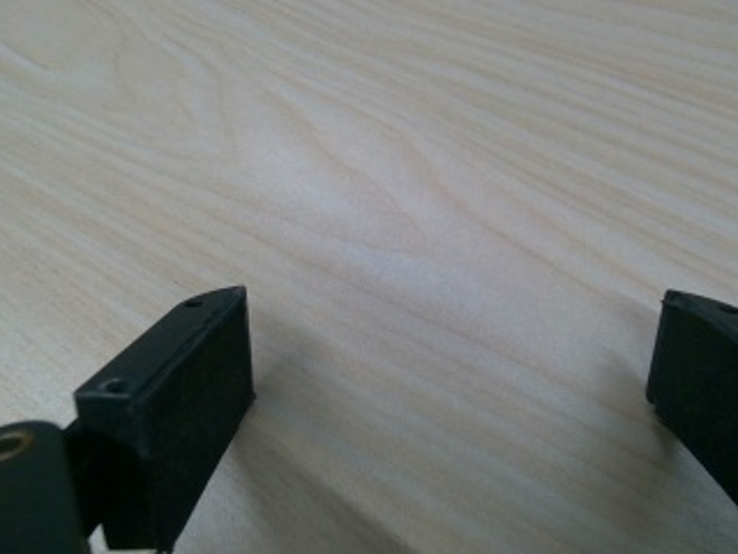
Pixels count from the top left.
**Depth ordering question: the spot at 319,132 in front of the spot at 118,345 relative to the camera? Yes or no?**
No

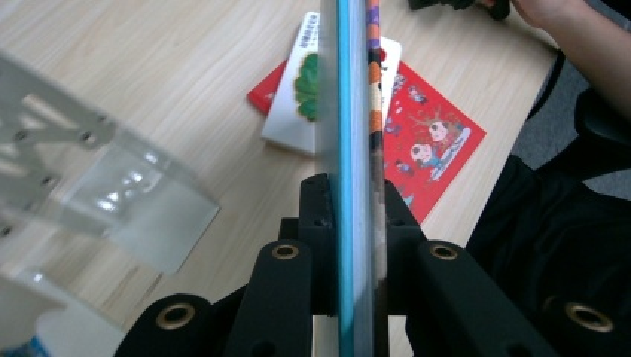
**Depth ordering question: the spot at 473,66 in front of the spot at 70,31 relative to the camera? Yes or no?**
No

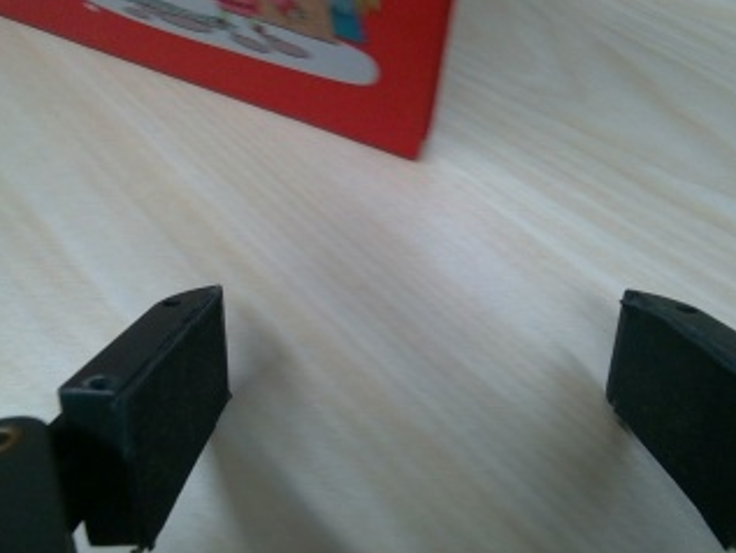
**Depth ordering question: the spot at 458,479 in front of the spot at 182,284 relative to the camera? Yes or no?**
Yes

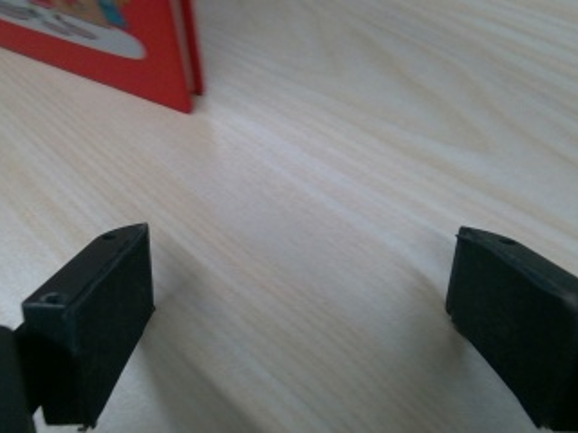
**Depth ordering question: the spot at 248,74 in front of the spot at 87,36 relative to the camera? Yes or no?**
No

